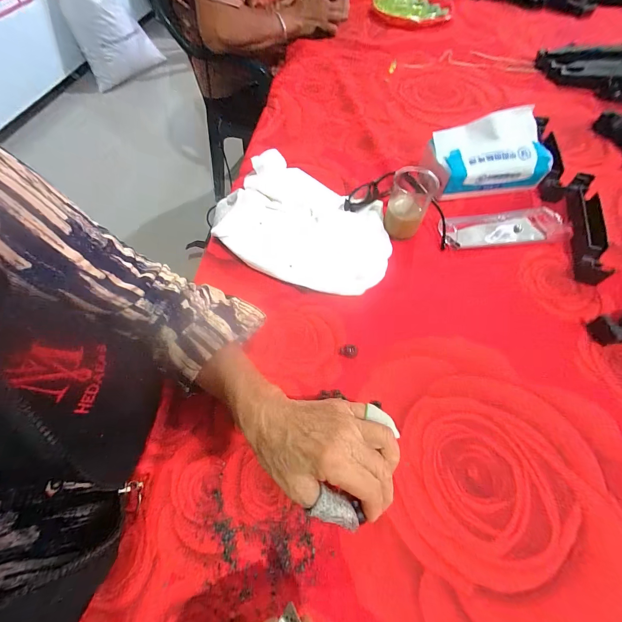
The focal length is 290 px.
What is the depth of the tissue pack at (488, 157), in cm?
42.6
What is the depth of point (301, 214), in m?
0.367
